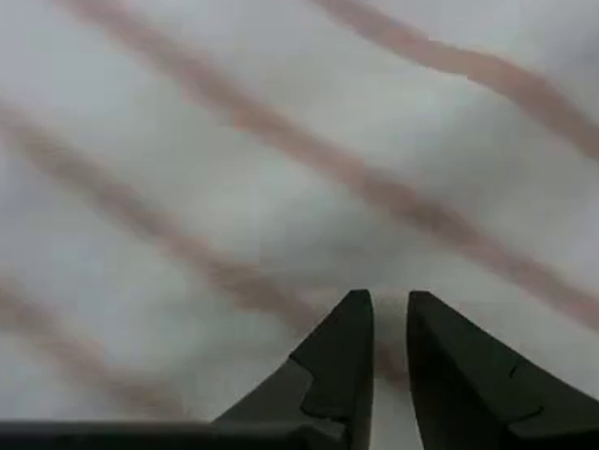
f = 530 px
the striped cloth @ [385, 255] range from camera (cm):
11.2
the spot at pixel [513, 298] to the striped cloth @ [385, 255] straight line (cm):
2.9
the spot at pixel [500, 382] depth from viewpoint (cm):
6.5
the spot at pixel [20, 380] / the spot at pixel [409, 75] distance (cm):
10.7
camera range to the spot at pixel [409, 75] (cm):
11.4
